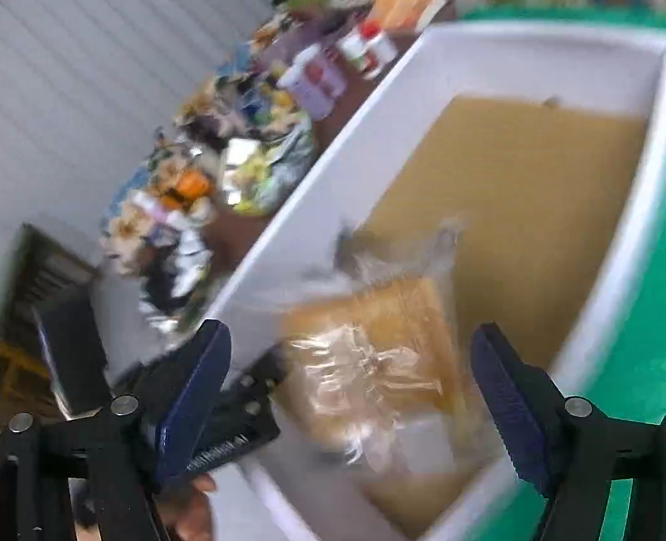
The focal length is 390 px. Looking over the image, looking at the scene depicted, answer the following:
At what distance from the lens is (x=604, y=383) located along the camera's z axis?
0.759ft

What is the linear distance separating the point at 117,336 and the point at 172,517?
7.759 feet

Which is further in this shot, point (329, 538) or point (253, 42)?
point (253, 42)

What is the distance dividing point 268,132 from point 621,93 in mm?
632

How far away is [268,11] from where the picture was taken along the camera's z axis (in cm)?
252.0

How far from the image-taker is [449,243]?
0.373 meters

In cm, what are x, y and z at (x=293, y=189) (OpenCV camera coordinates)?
(-7.3, -14.6, 70.1)

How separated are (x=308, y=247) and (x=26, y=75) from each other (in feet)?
9.260

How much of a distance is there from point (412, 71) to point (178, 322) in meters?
0.547

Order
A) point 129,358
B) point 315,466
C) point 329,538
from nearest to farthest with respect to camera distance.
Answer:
point 329,538 → point 315,466 → point 129,358

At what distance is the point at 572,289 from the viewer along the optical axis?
279mm

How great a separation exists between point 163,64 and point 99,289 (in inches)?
69.60

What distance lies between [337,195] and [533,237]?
0.209 metres

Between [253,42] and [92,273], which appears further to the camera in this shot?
[92,273]

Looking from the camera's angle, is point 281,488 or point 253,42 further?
point 253,42

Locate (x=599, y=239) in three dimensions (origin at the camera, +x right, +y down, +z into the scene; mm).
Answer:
(228, -20, 279)

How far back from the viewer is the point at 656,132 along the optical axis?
0.186 m

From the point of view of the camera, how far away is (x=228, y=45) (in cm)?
252.2

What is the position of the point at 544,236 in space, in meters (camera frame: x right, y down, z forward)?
(0.190, -0.026, 0.314)

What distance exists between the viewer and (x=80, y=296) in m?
0.152

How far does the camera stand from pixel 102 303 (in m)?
2.530

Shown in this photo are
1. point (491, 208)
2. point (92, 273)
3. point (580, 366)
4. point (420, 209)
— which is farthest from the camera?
point (92, 273)

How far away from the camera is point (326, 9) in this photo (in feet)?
3.651
